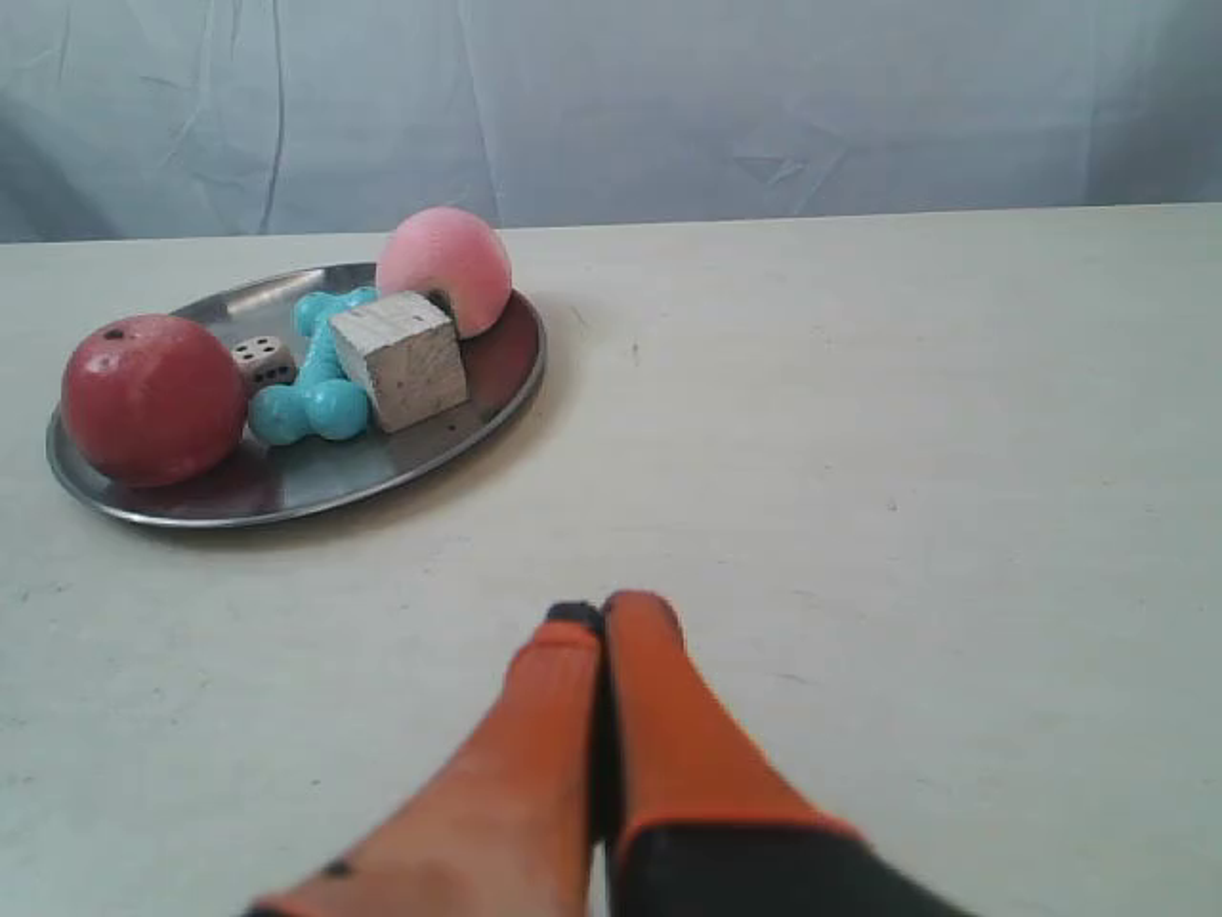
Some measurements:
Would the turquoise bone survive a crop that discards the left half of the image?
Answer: no
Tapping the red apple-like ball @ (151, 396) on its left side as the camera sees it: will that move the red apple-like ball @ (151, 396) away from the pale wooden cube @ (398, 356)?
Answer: no
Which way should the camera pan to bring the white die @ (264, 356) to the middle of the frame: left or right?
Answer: left
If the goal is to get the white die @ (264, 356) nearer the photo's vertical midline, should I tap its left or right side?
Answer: left
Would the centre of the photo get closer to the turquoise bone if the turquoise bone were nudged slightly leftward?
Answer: no
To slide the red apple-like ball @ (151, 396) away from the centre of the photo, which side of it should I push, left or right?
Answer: right
